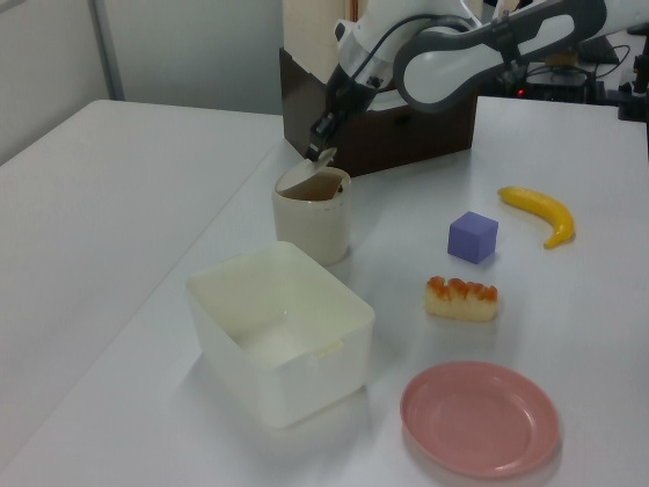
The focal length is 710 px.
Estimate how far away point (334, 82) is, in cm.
107.0
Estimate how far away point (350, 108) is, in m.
1.077
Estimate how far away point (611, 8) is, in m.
0.823
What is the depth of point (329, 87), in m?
1.081
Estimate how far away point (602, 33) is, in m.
0.843
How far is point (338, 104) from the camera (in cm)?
107.7
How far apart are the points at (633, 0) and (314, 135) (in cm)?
47.1
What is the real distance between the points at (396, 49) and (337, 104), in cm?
12.6
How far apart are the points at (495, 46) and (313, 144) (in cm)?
37.2
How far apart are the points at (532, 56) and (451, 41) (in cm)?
9.9
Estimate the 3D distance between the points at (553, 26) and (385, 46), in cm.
23.7
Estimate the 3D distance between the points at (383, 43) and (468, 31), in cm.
11.7
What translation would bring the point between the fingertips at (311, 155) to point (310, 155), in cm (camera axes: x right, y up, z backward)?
-0.3, -0.2, 1.4
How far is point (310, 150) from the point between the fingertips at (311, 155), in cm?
2.3
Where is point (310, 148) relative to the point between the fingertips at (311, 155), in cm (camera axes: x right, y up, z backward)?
-0.3, 0.8, 2.3
